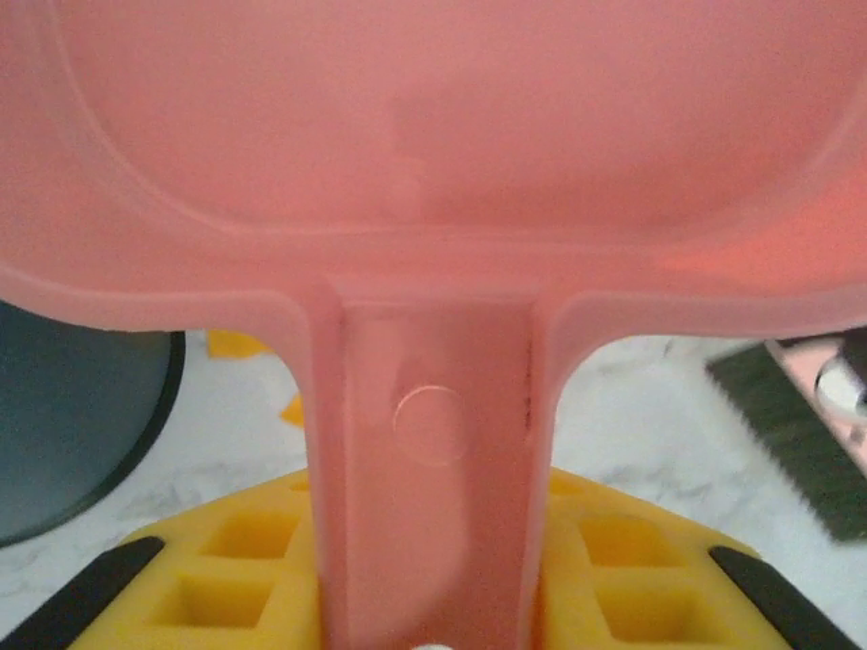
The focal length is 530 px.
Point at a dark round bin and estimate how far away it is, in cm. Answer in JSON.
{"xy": [88, 396], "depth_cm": 25.7}
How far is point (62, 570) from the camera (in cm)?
31.8
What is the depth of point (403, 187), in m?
0.082
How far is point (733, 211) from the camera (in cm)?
7.6
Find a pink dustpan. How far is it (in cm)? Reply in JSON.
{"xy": [438, 199], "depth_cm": 8.2}
